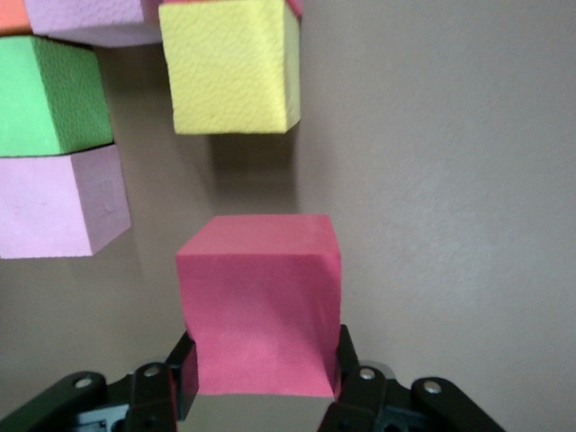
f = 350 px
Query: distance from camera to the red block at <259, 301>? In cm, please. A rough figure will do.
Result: 13 centimetres.
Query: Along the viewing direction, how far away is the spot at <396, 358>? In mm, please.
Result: 281 millimetres.
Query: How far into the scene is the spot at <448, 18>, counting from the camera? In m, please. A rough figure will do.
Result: 0.20 metres.
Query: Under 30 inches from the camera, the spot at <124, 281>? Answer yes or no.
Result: Yes.
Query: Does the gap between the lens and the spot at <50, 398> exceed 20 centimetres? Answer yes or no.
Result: No.
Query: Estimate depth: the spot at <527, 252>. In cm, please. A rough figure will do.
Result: 24 centimetres.
